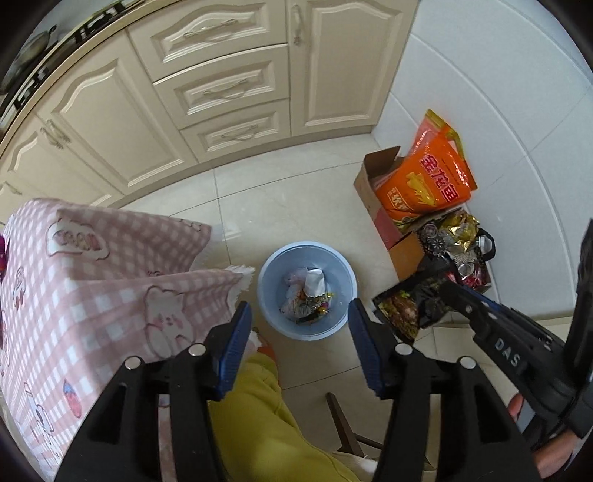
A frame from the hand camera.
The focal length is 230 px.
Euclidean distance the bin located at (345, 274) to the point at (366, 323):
20.1 inches.
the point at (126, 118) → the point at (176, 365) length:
31.5 inches.
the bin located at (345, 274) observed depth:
23.4 inches.
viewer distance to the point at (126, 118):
19.0 inches.
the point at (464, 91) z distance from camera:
15.1 inches.
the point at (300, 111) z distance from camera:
29.7 inches.
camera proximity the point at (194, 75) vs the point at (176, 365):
The point at (176, 365).
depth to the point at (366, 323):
3.7 inches.
